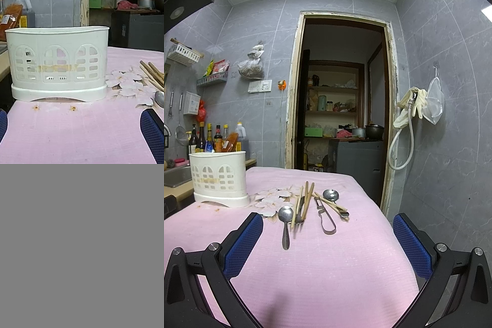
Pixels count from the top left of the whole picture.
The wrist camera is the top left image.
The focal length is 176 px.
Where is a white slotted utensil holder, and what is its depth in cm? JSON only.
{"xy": [58, 62], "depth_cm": 28.9}
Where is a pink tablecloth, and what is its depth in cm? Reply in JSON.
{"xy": [71, 155], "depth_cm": 18.4}
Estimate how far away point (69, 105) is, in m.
0.30
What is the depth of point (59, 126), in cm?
24.1
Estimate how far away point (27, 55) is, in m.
0.29
